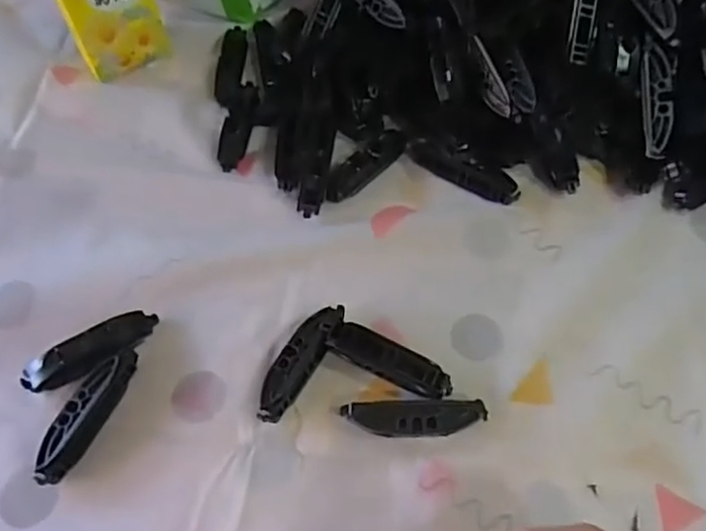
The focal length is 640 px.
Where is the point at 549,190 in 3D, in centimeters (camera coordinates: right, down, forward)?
(14.0, -5.4, 45.3)

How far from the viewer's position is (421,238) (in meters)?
0.437

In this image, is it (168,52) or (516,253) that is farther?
(168,52)

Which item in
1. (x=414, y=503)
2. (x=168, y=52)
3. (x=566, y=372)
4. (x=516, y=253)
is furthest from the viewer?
(x=168, y=52)

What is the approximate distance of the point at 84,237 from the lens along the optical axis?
1.408 ft

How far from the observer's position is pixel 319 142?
0.456 metres

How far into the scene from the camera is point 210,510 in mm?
346

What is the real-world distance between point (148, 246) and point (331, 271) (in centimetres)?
12.5

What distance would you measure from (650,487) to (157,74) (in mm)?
454

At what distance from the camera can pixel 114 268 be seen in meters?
0.417

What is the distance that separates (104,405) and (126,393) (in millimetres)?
15

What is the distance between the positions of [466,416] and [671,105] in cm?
25.0

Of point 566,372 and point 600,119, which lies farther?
point 600,119

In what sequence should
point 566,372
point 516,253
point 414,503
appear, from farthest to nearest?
point 516,253
point 566,372
point 414,503

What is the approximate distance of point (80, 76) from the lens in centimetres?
51.0

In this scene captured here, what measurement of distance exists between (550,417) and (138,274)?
271 mm

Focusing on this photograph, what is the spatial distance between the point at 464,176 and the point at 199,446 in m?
0.249

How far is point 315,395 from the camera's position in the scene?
38.4 cm

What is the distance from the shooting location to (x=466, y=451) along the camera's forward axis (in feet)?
1.182

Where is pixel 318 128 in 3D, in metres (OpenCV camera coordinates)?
(-0.025, -0.100, 0.462)

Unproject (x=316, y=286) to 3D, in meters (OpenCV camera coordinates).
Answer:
(-0.023, 0.013, 0.414)

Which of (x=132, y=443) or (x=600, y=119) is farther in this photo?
(x=600, y=119)

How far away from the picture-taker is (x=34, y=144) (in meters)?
0.471
